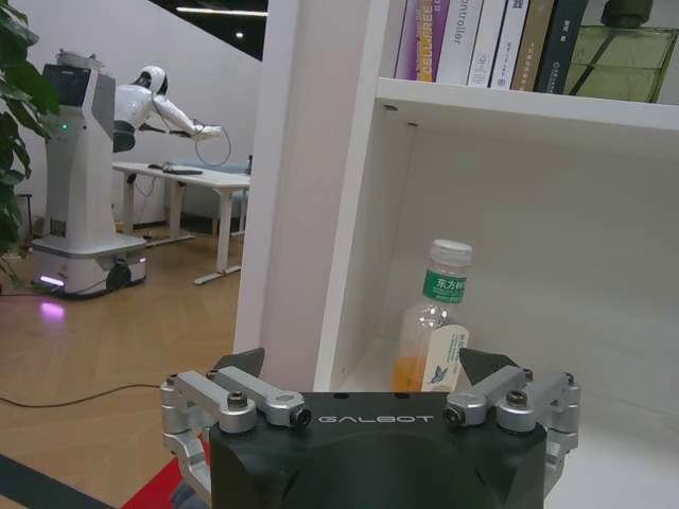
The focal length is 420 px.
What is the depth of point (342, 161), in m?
0.663
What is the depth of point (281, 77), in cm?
65.8
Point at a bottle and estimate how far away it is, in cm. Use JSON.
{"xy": [432, 338], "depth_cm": 40.9}
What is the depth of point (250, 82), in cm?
534.6
